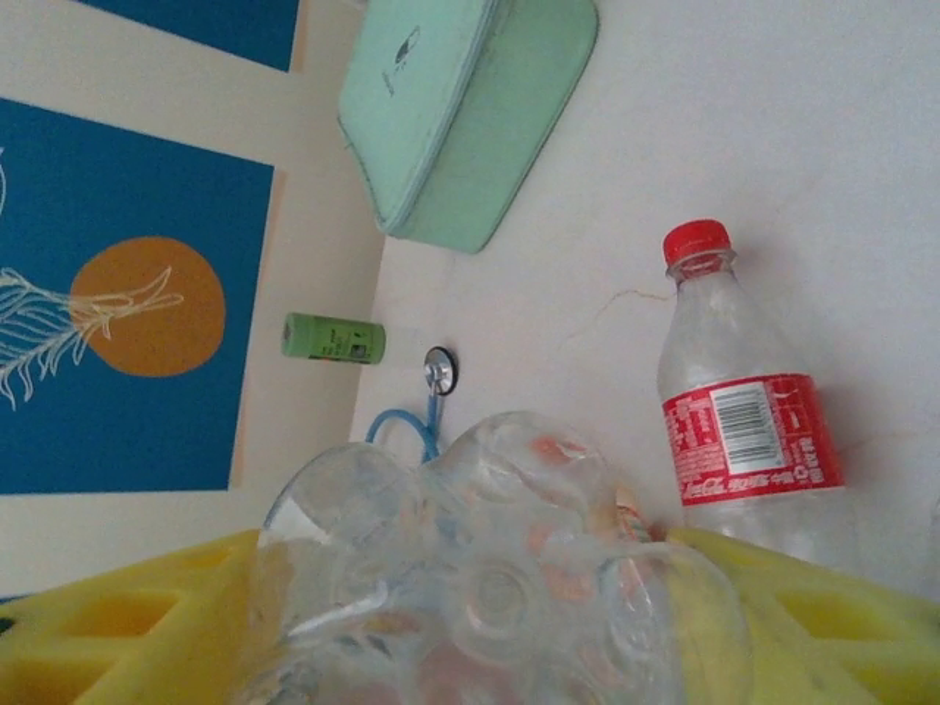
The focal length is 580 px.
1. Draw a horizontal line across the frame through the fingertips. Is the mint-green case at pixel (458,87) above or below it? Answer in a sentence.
In the frame, the mint-green case at pixel (458,87) is above the fingertips.
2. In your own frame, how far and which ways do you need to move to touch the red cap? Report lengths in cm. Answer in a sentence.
10.5 centimetres right, 0.1 centimetres up and 19.5 centimetres forward to get there.
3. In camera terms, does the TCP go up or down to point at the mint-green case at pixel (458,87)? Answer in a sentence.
Move the hand up.
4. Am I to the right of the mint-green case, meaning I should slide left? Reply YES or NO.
YES
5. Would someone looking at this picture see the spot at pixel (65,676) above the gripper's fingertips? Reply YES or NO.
NO.
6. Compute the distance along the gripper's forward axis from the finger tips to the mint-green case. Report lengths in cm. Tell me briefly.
Something like 35.9 centimetres.
